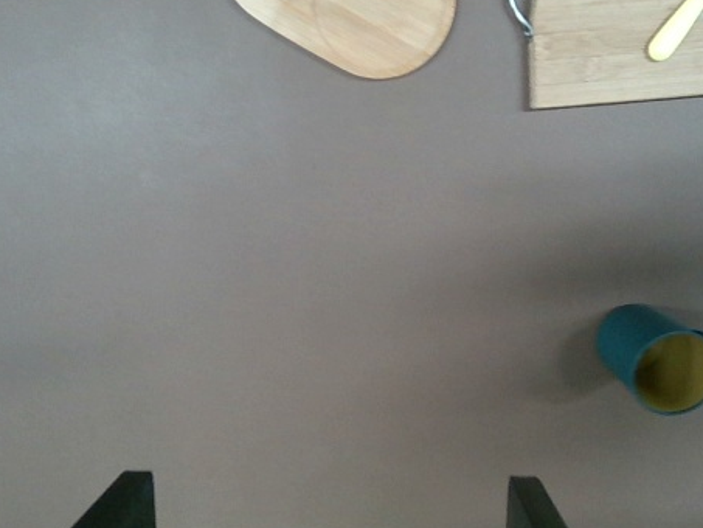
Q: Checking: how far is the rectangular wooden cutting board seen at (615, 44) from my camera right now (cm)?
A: It's roughly 54.4 cm from the lens.
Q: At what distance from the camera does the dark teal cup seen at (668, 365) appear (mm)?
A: Around 585 mm.
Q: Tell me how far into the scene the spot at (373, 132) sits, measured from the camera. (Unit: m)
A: 0.580 m, roughly.
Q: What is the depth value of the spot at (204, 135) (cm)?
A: 58.3 cm.
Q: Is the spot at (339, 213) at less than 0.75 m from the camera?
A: Yes.
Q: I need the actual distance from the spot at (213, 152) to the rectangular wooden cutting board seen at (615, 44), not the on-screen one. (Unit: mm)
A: roughly 387 mm
